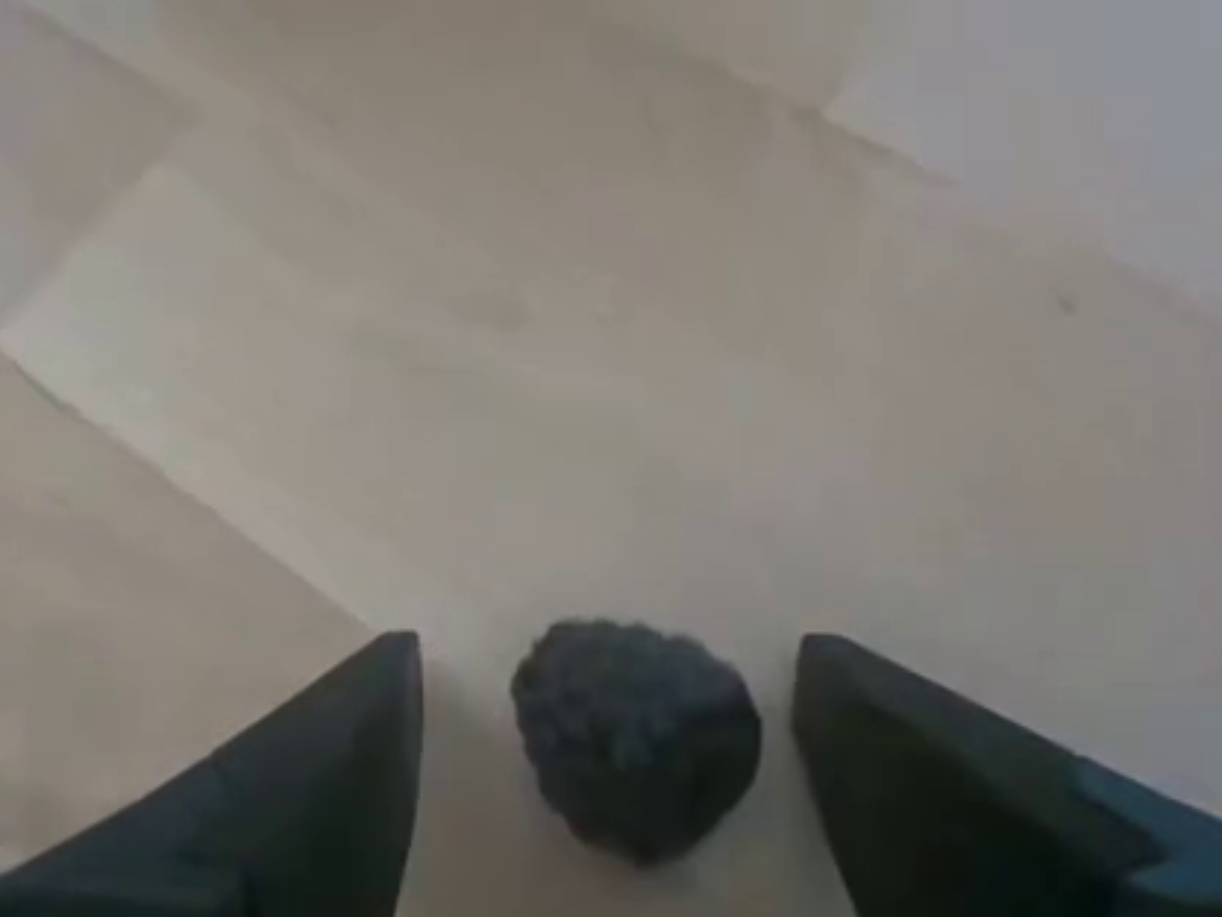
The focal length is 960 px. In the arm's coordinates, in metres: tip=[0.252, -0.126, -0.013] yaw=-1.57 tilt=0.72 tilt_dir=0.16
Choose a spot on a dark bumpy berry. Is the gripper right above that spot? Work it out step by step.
Dark bumpy berry: pixel (635, 733)
Going straight down, the gripper lands at: (634, 693)
Offset right in the picture: about 0.001 m
Offset up in the picture: about -0.006 m
Picture right, in the arm's axes = (cos(yaw), sin(yaw)) = (cos(-1.57), sin(-1.57)) = (0.001, -1.000)
Picture up, in the arm's axes = (-sin(yaw), cos(yaw)) = (1.000, 0.001)
Move = offset right * picture right + offset up * picture up = 0.001 * (0.001, -1.000) + (-0.006) * (1.000, 0.001) = (-0.006, -0.001) m
Goal = tip + move = (0.252, -0.126) + (-0.006, -0.001) = (0.246, -0.127) m
Distance to move = sqrt((-0.006)^2 + (-0.001)^2) = 0.006 m
Lined up (within 0.02 m)? 0.006 < 0.02, so yes
